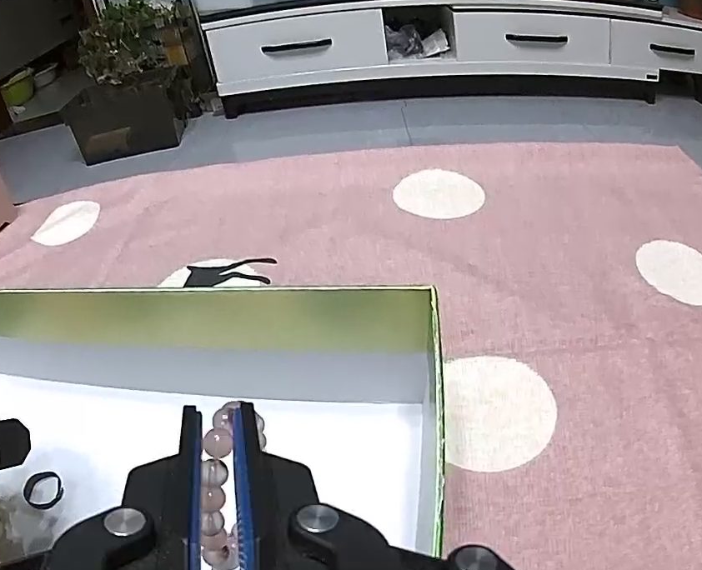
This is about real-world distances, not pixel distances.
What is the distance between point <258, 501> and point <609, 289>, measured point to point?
11.2 inches

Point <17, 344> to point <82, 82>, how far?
123.2 inches

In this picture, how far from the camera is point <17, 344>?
9.6 inches

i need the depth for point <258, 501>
3.2 inches

